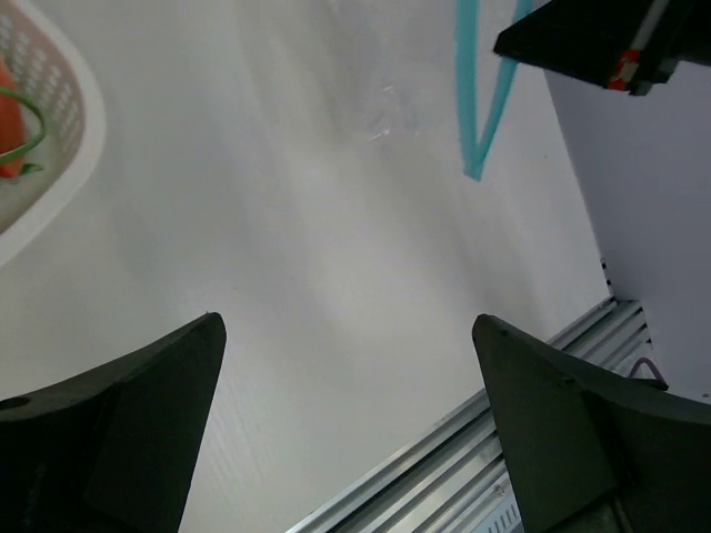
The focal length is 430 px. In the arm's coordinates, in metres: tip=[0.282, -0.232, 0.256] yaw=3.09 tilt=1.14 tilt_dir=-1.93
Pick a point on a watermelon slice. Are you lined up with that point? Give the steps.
Watermelon slice: at (8, 138)
Where the gripper would land if lowered vertically: (191, 337)
Error right in the image: about -0.128 m
Error up in the image: about 0.119 m
Image right, in the arm's axes = (cos(yaw), sin(yaw)) = (cos(3.09), sin(3.09)) = (-0.999, 0.052)
Image up, in the arm's axes = (-sin(yaw), cos(yaw)) = (-0.052, -0.999)
Move = error right * image right + error up * image up = -0.128 * (-0.999, 0.052) + 0.119 * (-0.052, -0.999) = (0.122, -0.126) m
Target = tip + move = (0.282, -0.232) + (0.122, -0.126) = (0.404, -0.358) m
Length of the move = sqrt(0.122^2 + (-0.126)^2) = 0.175 m
Lined up (within 0.02 m)? 0.175 >= 0.02, so no
